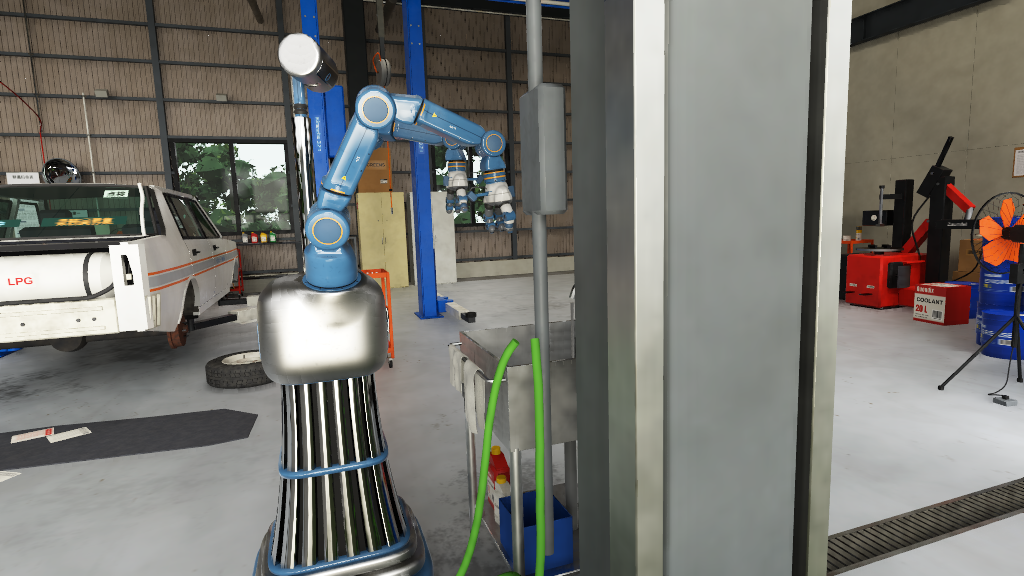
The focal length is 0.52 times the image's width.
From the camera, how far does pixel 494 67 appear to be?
11.030 m

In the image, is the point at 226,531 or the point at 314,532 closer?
the point at 314,532

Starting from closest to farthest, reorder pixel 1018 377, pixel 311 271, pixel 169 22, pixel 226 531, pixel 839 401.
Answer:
pixel 311 271 → pixel 226 531 → pixel 839 401 → pixel 1018 377 → pixel 169 22

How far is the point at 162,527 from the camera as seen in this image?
219.5 cm

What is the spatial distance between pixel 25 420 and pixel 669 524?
4.256 m

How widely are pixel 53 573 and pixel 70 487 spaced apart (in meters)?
0.797

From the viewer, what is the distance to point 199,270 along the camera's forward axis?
4.643 meters

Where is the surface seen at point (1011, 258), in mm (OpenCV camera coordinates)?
(3131, -185, 3403)

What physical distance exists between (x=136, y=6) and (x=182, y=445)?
917.3 centimetres

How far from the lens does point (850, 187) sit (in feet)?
25.916

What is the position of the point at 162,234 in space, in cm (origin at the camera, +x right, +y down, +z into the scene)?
(-256.2, -39.2, 397.9)

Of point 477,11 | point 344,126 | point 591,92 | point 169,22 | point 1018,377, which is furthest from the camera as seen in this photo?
point 477,11

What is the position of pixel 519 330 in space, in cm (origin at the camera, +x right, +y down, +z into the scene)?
(2.8, 15.7, 200.2)

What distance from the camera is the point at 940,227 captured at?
603.1cm

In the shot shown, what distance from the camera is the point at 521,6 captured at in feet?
35.665

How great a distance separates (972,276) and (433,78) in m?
8.998

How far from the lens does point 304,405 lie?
1529mm

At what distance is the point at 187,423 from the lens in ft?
10.953

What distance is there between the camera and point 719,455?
3.505 feet

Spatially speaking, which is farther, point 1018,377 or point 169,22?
point 169,22

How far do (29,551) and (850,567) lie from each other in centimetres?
297.1

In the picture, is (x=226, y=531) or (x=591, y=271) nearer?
(x=591, y=271)

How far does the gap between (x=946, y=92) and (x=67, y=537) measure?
9013 millimetres
